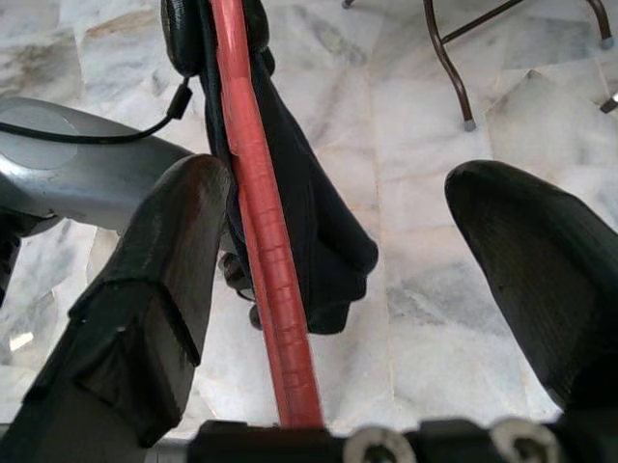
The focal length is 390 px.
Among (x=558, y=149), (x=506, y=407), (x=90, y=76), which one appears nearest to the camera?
(x=506, y=407)

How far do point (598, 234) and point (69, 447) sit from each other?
8.5cm

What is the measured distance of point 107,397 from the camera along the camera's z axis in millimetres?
60

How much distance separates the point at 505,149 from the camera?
0.933m

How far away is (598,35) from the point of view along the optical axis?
1.040 m

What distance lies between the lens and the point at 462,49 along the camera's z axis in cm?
108.0

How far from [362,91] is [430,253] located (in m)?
0.489

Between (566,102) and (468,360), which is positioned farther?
(566,102)

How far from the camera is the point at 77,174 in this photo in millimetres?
275

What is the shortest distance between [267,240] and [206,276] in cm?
5.7

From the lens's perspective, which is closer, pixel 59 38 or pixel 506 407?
pixel 506 407

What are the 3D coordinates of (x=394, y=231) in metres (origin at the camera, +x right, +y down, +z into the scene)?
(0.186, 0.012, 0.887)

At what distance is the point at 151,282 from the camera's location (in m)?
0.060

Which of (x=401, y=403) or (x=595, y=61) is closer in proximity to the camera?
(x=401, y=403)

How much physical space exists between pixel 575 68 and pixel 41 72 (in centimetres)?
149.9

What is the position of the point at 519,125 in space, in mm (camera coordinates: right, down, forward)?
(505, -247, 954)

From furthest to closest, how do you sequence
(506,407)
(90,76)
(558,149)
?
(90,76)
(558,149)
(506,407)

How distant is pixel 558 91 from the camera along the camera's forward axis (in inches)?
38.62

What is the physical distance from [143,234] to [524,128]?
1065mm

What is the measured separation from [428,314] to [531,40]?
0.817m

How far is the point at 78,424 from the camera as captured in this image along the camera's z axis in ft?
0.182

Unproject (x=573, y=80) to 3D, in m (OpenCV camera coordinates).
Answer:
(0.659, -0.370, 0.989)

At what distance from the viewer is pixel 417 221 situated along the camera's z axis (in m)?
0.888
